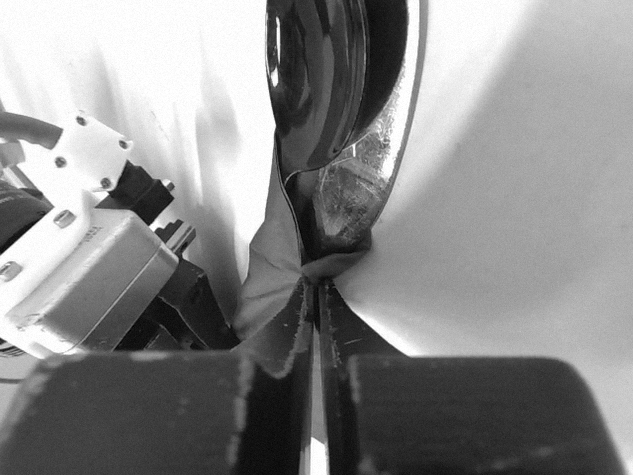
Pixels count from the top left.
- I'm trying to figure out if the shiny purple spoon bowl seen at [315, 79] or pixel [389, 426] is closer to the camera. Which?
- Pixel [389, 426].
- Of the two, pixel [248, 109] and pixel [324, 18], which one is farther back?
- Pixel [248, 109].
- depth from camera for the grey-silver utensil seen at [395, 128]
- 9.6 cm.
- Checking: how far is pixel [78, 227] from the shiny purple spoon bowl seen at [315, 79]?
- 7.5 cm.
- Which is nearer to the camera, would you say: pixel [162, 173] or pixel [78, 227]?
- Pixel [78, 227].
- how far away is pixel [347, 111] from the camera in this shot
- 9.8 cm.
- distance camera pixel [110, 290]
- 11.1 cm.
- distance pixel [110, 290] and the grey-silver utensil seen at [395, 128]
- 9.1 cm.
